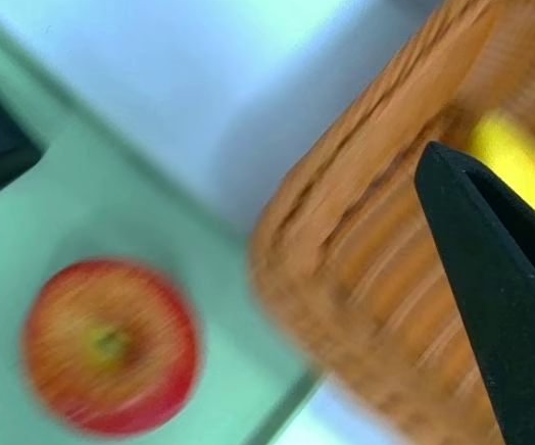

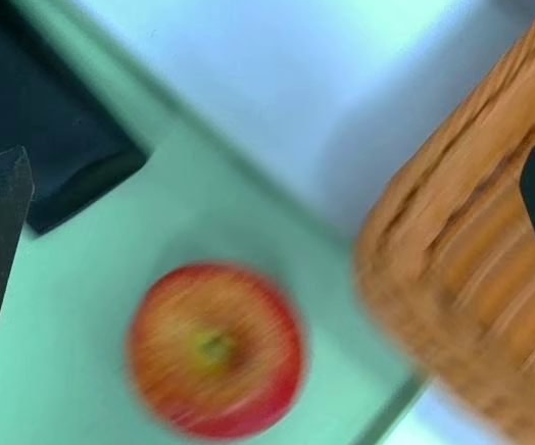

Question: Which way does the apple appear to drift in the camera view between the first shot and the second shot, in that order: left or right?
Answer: right

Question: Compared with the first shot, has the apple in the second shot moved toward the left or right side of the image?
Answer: right

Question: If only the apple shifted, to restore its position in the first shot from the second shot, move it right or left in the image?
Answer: left

